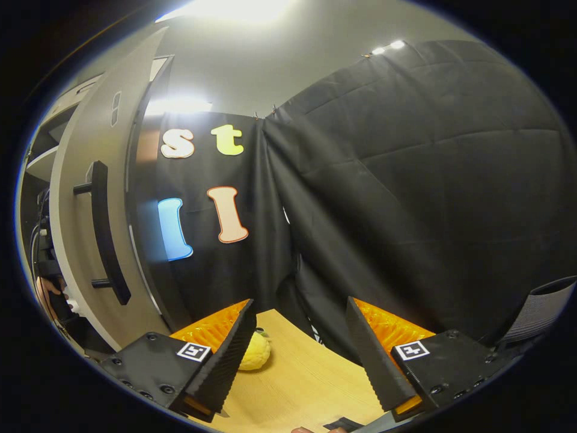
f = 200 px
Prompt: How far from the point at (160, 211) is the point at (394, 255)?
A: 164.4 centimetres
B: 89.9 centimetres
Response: B

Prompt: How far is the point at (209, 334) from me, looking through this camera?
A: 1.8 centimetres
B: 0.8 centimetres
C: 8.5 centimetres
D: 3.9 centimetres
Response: C

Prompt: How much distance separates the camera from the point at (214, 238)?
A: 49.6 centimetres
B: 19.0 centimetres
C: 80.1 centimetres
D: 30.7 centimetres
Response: C

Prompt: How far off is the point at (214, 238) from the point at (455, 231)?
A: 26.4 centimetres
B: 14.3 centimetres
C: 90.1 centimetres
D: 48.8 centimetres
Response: C

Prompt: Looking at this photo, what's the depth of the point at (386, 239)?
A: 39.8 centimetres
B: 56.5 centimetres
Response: B

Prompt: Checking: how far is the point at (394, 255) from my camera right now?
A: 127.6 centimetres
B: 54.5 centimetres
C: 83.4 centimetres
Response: B

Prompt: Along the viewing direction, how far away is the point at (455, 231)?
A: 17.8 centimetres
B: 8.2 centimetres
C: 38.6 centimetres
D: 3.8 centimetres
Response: C

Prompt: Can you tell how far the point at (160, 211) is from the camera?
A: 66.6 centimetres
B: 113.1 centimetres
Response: A

